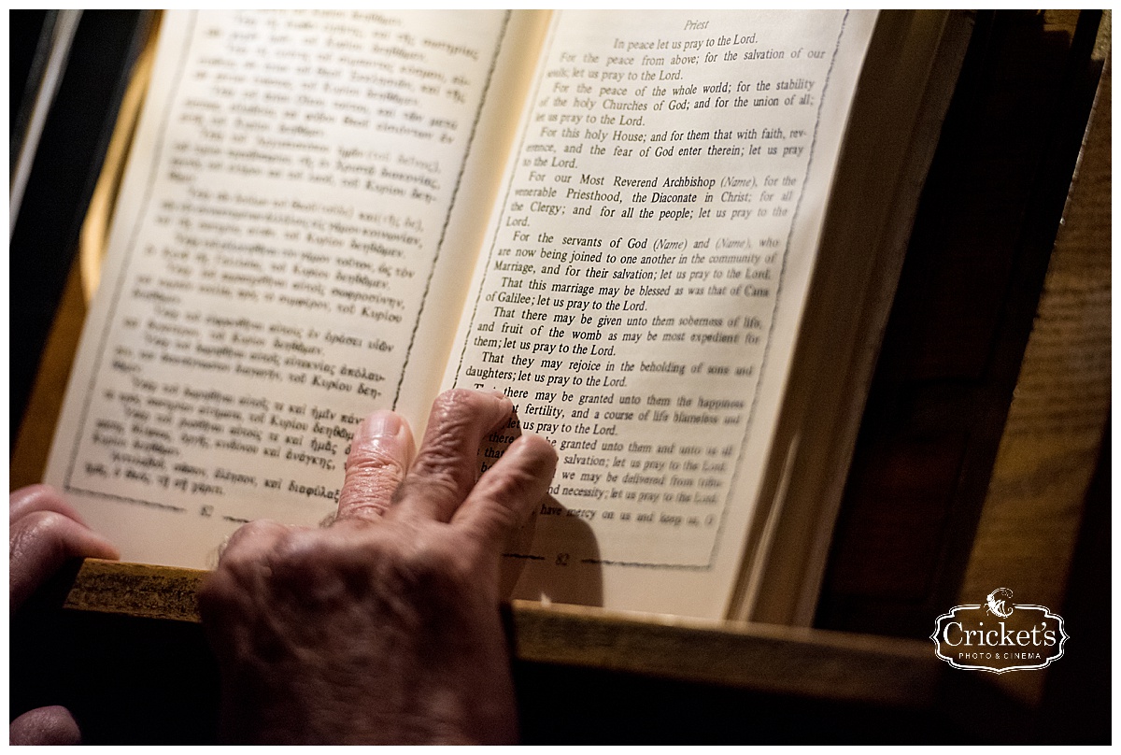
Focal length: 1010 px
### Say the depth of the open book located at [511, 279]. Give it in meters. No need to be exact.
Maybe 0.31 m.

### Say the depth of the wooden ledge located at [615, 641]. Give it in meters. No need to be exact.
Maybe 0.25 m.

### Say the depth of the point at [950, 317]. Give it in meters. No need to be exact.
Maybe 0.29 m.

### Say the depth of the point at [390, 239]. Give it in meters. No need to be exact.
Maybe 0.33 m.

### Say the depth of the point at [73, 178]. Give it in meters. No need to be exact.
Maybe 0.38 m.

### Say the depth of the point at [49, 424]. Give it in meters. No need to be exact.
Maybe 0.35 m.

